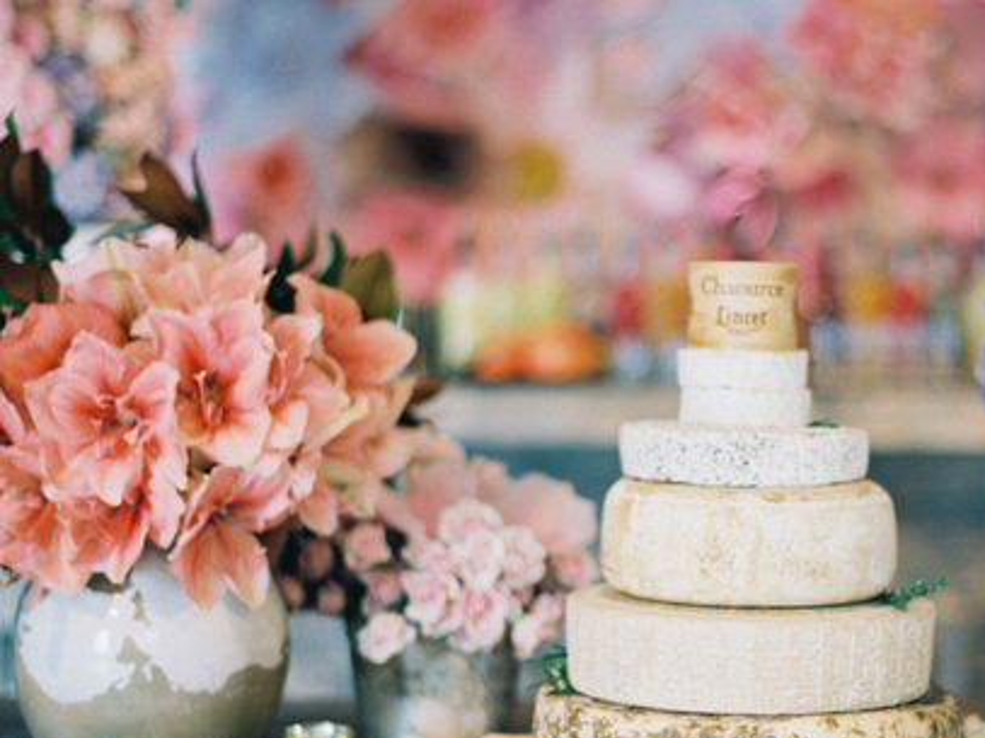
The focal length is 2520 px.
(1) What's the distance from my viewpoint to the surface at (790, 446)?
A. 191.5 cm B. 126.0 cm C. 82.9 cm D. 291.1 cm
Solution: A
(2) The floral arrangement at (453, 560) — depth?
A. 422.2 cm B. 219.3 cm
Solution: B
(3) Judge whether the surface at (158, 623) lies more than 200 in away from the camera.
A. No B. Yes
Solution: A
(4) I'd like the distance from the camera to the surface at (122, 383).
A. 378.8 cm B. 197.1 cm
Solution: B
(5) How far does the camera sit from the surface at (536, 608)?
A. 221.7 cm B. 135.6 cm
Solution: A
